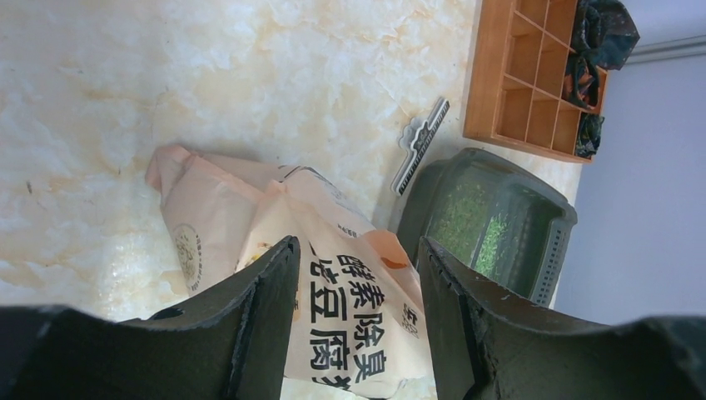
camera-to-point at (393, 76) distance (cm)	43.9
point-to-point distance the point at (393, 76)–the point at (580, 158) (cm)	43.0
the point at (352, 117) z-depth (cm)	41.3
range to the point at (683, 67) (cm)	71.8
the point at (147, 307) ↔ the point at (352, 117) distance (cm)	28.0
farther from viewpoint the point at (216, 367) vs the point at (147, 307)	point at (147, 307)
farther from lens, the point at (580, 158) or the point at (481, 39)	point at (580, 158)
